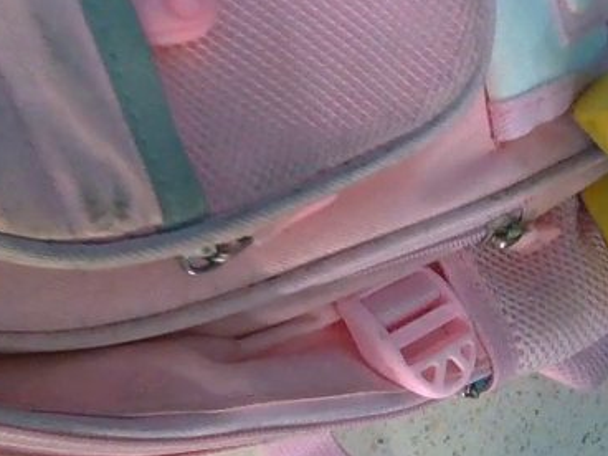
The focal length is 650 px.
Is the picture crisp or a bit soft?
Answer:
A bit soft and grainy
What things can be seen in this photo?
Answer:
Pink backpack, zips, plastic buckle, speckled floor, something yellow at the edge
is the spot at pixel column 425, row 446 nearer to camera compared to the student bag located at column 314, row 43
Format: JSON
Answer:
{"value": false}
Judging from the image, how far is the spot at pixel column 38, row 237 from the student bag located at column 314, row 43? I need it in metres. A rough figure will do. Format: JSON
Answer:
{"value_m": 0.07}
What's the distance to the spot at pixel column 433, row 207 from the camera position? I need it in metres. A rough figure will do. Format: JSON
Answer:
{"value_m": 0.17}
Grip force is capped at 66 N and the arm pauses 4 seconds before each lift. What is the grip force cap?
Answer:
66 N
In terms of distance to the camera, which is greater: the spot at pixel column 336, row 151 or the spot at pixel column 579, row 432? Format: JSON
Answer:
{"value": "spot at pixel column 579, row 432"}
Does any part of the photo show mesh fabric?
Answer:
Yes, there is mesh fabric in view.
